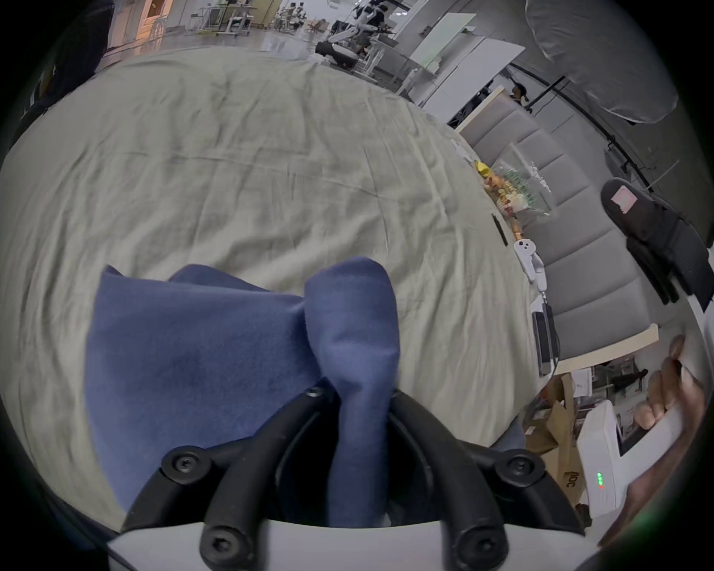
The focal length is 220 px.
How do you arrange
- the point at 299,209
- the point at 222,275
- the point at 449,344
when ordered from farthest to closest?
the point at 449,344 > the point at 299,209 > the point at 222,275

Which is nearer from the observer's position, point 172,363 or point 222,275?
point 172,363

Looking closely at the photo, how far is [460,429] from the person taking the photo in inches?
7.72

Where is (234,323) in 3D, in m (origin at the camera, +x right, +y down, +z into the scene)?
(-0.082, 0.026, 0.129)

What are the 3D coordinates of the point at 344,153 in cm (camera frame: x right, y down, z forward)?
(-1.9, -19.7, 28.2)

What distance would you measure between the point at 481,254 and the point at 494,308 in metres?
0.110

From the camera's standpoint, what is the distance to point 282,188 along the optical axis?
0.204m

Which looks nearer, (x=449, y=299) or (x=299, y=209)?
(x=299, y=209)

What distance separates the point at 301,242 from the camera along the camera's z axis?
0.191 m

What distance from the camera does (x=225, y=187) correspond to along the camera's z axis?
0.562 feet

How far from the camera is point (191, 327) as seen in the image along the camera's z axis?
0.373 ft

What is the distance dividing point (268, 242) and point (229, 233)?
3.6 cm

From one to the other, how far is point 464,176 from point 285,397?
0.671 metres

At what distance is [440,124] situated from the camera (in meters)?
0.752

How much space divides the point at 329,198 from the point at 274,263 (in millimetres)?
108

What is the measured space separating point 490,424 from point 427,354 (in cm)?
16.4

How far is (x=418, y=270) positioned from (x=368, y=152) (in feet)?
0.727

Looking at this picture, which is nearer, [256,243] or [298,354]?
[298,354]

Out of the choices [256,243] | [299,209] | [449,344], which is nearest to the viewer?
[256,243]

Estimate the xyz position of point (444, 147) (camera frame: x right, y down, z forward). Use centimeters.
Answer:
(27.9, -43.9, 56.3)

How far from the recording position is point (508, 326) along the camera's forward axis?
330 mm

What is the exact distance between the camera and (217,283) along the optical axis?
139 millimetres

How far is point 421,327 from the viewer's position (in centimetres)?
22.3
